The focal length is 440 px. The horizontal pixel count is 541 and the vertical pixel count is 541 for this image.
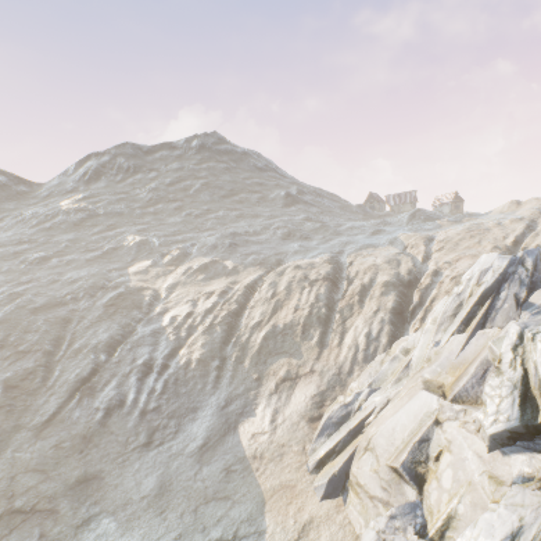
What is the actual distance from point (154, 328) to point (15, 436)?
14.5 metres

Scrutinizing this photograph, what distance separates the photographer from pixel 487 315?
22.3 meters

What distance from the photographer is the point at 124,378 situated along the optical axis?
36912 millimetres

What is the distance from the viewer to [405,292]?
39477 millimetres

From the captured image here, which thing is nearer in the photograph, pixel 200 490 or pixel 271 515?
pixel 271 515

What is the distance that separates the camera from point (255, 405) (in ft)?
105

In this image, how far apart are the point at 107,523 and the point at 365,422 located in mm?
15628

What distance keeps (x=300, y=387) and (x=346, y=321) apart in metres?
8.17

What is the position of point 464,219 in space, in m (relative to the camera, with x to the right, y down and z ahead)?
(27.80, -7.09, 62.03)

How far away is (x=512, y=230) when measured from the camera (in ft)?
146

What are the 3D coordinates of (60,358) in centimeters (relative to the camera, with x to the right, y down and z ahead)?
(-1900, 818, 4163)

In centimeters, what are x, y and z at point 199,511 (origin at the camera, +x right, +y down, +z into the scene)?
(-388, 1335, 2419)

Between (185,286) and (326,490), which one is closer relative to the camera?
(326,490)

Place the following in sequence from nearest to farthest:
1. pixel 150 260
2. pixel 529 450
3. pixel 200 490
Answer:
1. pixel 529 450
2. pixel 200 490
3. pixel 150 260

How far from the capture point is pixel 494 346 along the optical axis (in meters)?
18.8

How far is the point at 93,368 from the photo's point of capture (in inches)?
1536

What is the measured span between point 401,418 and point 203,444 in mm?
14045

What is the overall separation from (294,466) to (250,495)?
9.80ft

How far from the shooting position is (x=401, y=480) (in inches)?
757

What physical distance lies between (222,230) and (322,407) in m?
50.2

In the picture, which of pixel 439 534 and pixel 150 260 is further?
pixel 150 260

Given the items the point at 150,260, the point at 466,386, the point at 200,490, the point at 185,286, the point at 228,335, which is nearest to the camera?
the point at 466,386

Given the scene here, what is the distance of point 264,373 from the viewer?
35.1m
